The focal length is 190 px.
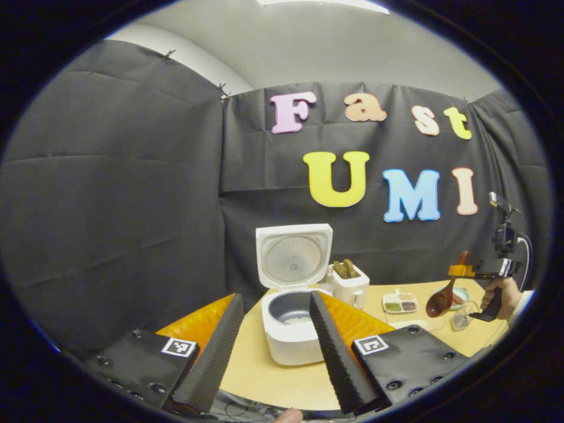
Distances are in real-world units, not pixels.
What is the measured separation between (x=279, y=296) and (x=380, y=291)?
0.552 m

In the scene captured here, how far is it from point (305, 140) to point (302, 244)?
2.416ft

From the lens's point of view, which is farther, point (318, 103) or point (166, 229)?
point (318, 103)

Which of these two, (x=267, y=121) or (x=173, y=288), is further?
(x=267, y=121)

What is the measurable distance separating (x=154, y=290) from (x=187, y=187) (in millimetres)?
605

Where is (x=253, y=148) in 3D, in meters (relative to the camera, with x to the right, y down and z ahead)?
(-0.176, -0.448, 1.110)

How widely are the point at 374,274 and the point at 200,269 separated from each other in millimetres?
983

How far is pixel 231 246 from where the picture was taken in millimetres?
1131

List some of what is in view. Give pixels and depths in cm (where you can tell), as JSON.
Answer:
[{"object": "table", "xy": [273, 382]}, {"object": "wooden spoon", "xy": [443, 296]}, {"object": "rice cooker", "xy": [289, 335], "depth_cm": 36.7}, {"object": "white toaster", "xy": [351, 286], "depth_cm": 62.8}]

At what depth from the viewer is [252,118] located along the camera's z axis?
1120mm

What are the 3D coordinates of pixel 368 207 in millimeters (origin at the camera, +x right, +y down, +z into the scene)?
(473, -28, 947)

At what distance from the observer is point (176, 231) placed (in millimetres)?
791

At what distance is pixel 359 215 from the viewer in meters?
0.963

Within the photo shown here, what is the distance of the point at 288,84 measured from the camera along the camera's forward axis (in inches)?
42.15

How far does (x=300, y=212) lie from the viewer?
3.428 ft

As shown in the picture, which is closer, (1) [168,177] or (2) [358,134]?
(1) [168,177]

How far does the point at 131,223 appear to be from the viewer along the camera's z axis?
22.20 inches

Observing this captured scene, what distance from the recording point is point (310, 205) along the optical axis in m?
1.032
